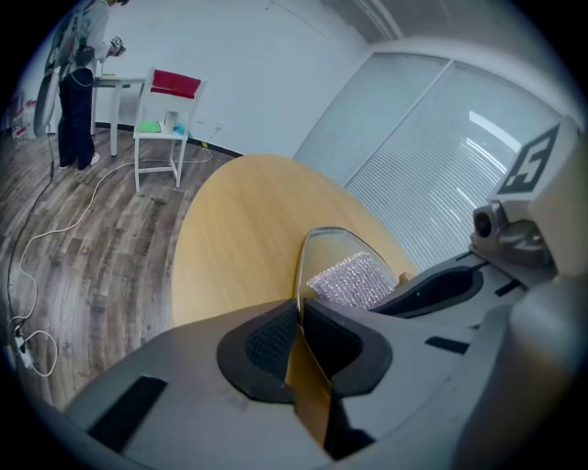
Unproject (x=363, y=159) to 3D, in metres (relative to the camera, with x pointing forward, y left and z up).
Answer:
(1.016, -0.556, 0.625)

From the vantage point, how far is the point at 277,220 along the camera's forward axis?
0.615 ft

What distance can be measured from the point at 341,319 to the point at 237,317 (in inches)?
2.56

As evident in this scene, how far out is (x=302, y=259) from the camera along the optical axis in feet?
0.529

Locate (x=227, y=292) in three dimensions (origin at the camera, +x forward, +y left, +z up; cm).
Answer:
(9.4, 5.3, -4.5)

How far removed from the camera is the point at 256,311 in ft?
0.280

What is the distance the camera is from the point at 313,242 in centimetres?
19.7

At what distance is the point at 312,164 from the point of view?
1.518 metres

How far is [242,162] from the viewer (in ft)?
0.812

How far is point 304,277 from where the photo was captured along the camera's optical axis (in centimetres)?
14.5

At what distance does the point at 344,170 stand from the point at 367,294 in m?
1.271

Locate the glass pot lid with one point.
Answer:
[330,245]

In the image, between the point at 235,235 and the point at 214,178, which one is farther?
the point at 214,178

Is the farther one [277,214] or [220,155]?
[220,155]

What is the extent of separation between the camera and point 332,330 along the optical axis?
0.250ft

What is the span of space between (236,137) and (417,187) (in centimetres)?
207.9

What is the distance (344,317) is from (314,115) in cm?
220.2

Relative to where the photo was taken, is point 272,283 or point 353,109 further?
point 353,109
